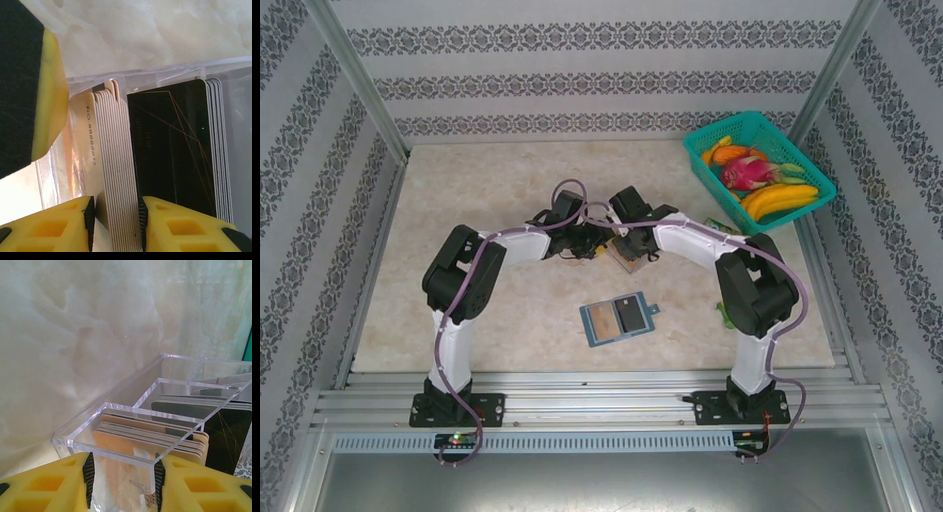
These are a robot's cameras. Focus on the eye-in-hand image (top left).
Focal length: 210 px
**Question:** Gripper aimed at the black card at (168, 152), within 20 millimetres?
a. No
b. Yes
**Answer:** a.

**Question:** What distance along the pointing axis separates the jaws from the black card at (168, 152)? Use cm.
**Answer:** 0.5 centimetres

